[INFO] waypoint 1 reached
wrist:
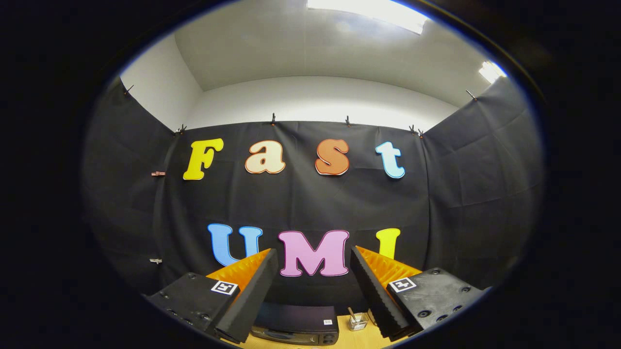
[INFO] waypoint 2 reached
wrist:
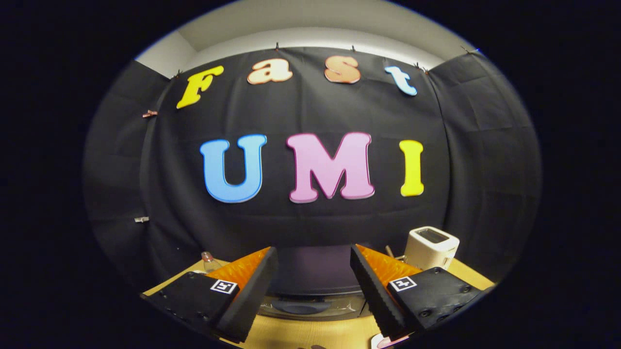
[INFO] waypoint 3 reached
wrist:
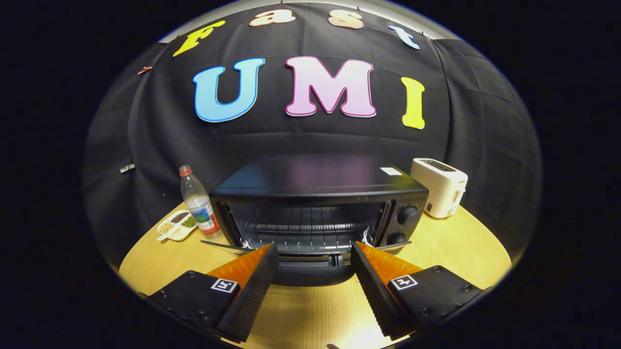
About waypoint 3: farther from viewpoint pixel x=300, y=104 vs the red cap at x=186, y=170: Pixel x=300, y=104.
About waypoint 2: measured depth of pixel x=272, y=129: 60.5 cm.
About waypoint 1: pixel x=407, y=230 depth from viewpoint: 71.0 cm.
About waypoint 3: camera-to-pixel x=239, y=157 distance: 58.5 cm.
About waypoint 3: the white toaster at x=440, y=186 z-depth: 35.6 cm.
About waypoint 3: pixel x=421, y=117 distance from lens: 58.7 cm.
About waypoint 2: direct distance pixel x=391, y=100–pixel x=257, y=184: 78.8 cm.
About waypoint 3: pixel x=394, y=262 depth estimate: 9.1 cm.
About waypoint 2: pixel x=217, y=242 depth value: 58.5 cm.
